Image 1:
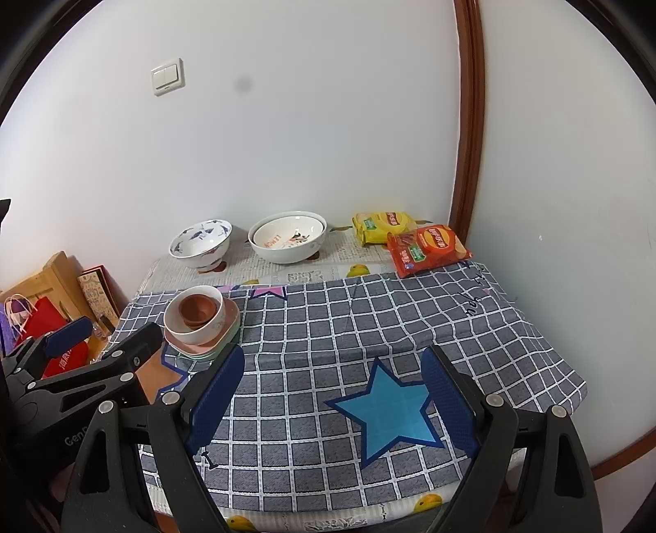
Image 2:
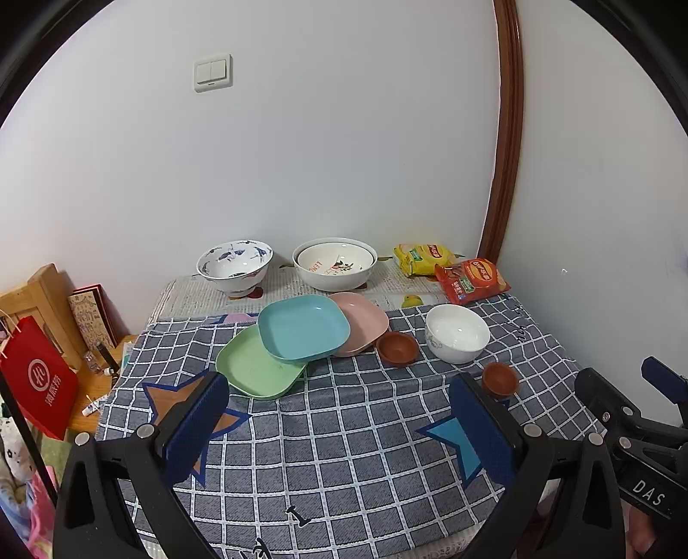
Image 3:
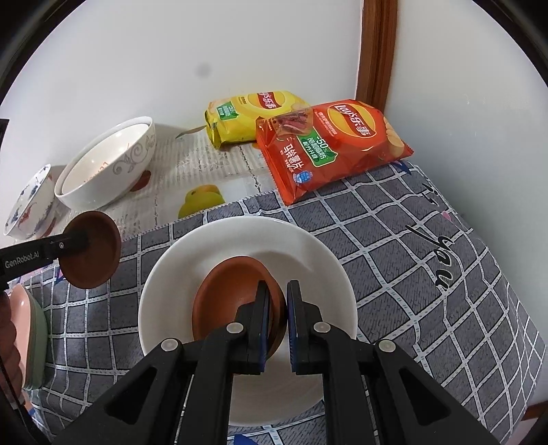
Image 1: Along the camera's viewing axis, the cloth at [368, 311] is 477 mm out.
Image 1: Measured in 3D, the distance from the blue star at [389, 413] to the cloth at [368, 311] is 205 mm.
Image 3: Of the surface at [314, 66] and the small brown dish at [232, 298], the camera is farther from the surface at [314, 66].
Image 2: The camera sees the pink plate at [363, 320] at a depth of 513 mm.
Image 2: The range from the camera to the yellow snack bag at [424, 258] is 656 mm.
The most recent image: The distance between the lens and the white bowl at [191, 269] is 129 mm.
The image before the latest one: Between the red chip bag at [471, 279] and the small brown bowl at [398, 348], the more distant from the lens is the red chip bag.
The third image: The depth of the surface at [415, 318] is 129 mm.
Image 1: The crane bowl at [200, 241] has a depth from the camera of 650 mm.
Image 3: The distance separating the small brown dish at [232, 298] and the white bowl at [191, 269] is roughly 33 mm.
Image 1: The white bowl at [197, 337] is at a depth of 366 mm.
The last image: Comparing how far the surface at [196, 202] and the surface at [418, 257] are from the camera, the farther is the surface at [196, 202].
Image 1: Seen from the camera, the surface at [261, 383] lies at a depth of 365 mm.
